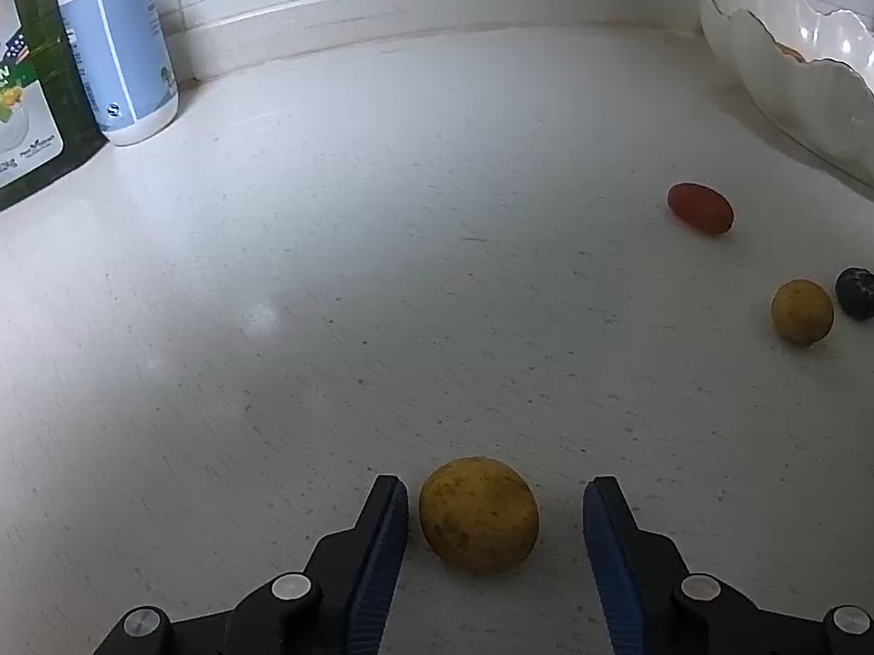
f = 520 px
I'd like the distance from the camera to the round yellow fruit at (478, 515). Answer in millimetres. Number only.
103
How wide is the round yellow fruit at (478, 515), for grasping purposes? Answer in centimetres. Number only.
2.5
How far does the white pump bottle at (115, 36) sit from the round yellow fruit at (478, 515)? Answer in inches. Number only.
12.4
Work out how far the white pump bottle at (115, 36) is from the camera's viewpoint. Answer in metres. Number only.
0.195
